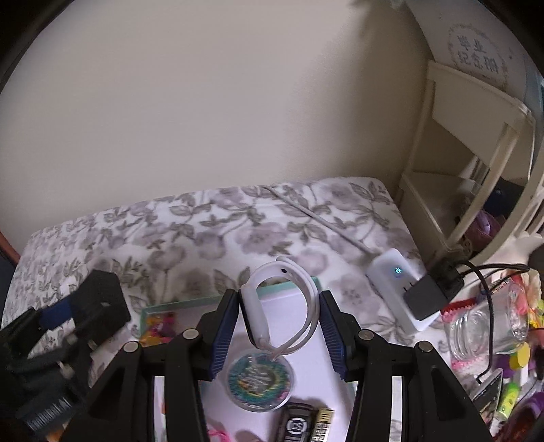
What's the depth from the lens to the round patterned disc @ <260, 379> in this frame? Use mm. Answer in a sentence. The round patterned disc @ <260, 379> lies at roughly 171 mm from the camera.
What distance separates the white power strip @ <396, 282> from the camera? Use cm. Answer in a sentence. Seen from the camera, the white power strip @ <396, 282> lies at a depth of 22.6 cm.
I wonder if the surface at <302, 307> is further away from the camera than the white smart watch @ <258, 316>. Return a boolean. True
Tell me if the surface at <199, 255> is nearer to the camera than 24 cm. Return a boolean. False
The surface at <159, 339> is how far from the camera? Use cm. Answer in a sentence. Looking through the camera, the surface at <159, 339> is about 19.4 cm away.
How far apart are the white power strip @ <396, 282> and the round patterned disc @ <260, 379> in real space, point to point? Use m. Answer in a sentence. The distance separating the white power strip @ <396, 282> and the round patterned disc @ <260, 379> is roughly 0.192 m.
